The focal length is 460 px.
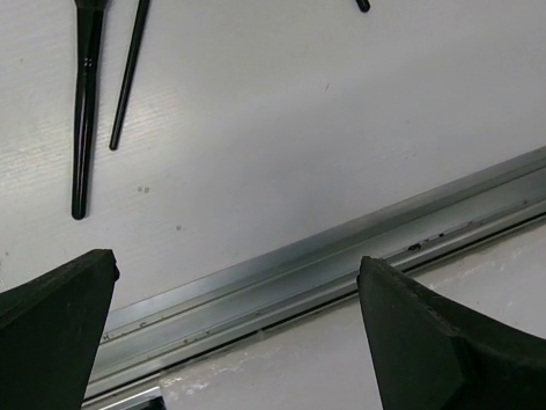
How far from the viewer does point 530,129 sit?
39.7cm

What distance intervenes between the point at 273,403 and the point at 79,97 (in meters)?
0.293

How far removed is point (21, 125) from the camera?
32.5cm

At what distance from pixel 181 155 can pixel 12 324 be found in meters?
0.272

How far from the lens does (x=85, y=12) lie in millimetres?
313

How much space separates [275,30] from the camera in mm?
347

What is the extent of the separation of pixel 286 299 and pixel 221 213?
0.098 meters

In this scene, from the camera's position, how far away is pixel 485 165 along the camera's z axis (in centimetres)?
39.6

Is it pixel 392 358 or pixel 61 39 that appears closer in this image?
pixel 392 358

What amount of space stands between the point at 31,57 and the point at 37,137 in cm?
5.7

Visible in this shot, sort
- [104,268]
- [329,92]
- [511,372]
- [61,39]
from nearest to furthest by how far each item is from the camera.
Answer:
[511,372] < [104,268] < [61,39] < [329,92]

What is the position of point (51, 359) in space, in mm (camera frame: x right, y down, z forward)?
(-52, 36, 102)

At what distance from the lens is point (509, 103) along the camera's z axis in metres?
0.390

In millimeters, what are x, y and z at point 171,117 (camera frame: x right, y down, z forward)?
(-77, -66, 343)

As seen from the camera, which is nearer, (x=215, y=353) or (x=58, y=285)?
(x=58, y=285)

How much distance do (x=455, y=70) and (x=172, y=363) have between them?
34.0 centimetres

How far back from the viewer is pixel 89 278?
127 mm

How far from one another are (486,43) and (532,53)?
0.043m

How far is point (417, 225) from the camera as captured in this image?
40.7 centimetres

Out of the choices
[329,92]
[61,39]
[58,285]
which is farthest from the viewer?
[329,92]

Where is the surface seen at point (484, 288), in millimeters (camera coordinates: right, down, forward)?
(186, 74, 408)

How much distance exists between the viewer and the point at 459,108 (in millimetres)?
383

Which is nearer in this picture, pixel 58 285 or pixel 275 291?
pixel 58 285
